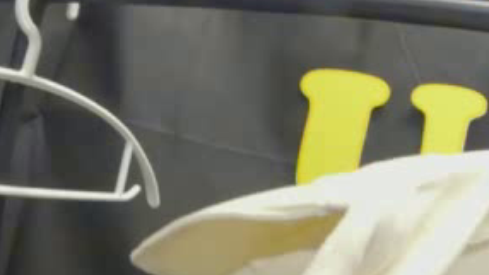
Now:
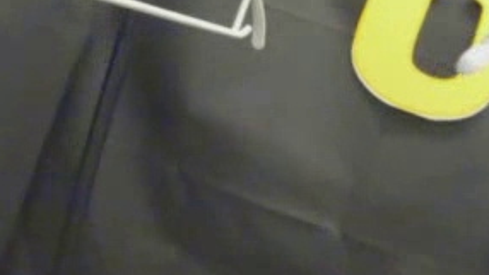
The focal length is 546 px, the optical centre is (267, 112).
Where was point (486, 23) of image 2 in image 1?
[431, 131]
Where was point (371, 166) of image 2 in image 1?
out of view
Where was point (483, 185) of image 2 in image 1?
out of view
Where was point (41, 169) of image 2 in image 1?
out of view
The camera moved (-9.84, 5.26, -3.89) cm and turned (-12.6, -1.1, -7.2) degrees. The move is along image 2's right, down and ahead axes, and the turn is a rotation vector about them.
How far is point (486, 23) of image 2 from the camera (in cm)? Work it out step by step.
Match in image 1: (431, 131)
Lens distortion: too large to triangulate
Estimated depth ≈ 93.5 cm
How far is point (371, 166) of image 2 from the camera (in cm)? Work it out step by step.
Match in image 1: out of view, so can't triangulate
Estimated depth ≈ 93.7 cm
